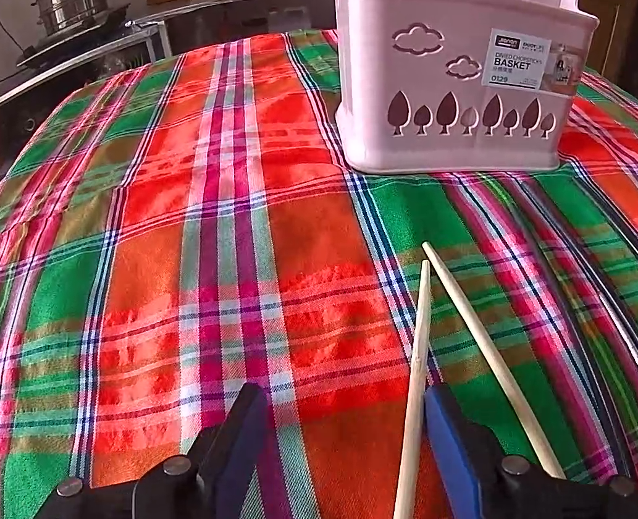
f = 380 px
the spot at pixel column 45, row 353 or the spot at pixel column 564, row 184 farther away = The spot at pixel column 564, row 184
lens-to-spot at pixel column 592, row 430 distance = 10.3 centimeters
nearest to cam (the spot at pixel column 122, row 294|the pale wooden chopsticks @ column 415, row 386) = The pale wooden chopsticks @ column 415, row 386
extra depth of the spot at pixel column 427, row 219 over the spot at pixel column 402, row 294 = 2.6 centimeters
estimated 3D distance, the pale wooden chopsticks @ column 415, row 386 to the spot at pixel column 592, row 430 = 7.3 centimeters
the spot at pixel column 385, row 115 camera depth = 19.1 centimeters
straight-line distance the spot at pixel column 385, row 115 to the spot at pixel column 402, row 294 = 9.9 centimeters
